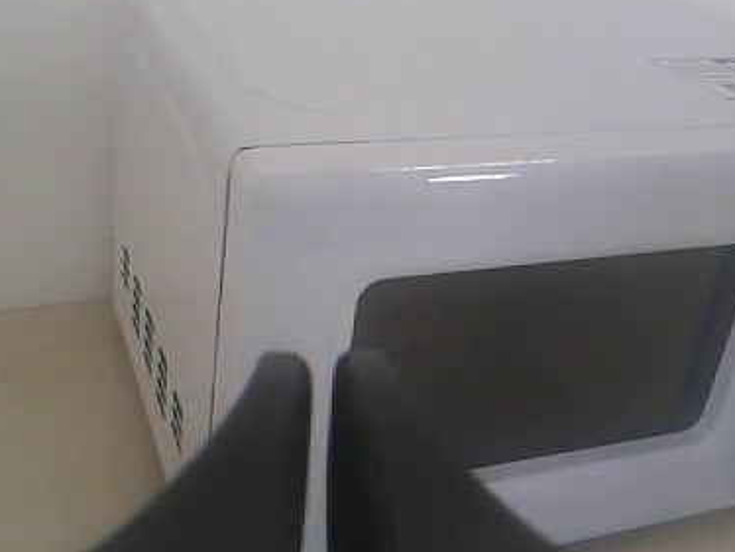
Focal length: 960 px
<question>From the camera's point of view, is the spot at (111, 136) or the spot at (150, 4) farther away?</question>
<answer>the spot at (111, 136)</answer>
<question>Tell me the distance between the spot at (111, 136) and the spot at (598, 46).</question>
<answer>12.5 inches</answer>
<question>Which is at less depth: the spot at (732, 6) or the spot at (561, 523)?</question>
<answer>the spot at (561, 523)</answer>
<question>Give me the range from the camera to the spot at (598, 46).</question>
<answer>22.3 inches</answer>
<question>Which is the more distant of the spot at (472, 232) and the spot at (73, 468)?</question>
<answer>the spot at (73, 468)</answer>
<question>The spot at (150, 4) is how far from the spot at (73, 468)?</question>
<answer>10.7 inches</answer>
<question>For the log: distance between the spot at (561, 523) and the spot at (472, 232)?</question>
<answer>8.6 inches</answer>
